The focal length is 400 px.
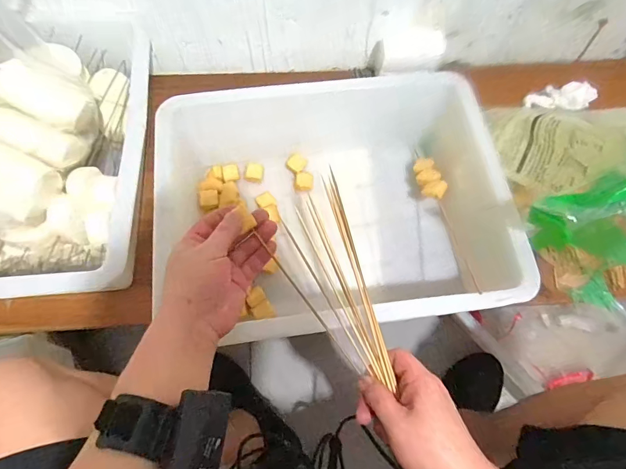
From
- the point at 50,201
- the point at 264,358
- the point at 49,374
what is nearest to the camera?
the point at 49,374

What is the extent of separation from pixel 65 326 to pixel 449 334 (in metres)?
0.68

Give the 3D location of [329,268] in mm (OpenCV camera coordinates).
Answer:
(23, 49, 565)

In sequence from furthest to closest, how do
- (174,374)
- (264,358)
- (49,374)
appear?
(264,358)
(49,374)
(174,374)

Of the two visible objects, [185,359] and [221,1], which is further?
[221,1]

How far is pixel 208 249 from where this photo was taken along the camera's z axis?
350 millimetres

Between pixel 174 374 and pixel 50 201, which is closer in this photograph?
pixel 174 374

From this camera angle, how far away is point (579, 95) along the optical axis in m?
0.63

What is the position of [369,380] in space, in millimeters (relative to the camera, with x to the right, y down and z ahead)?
(53, 139, 376)

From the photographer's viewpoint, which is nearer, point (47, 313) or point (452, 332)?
point (47, 313)

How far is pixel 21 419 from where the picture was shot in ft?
1.15

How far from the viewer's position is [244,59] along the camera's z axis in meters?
0.67

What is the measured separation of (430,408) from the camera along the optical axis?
13.26 inches

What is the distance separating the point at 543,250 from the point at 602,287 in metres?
0.07

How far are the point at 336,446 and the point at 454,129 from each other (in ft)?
1.62

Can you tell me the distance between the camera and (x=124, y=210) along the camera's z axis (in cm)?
45.1

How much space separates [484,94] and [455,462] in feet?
2.33

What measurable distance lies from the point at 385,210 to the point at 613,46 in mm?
513

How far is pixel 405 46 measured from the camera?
63.6 centimetres

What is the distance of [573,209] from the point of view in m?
0.37

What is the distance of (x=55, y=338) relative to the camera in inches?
25.64

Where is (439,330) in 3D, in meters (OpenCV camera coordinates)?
(0.259, 0.198, 0.817)

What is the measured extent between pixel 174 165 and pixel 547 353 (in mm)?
754
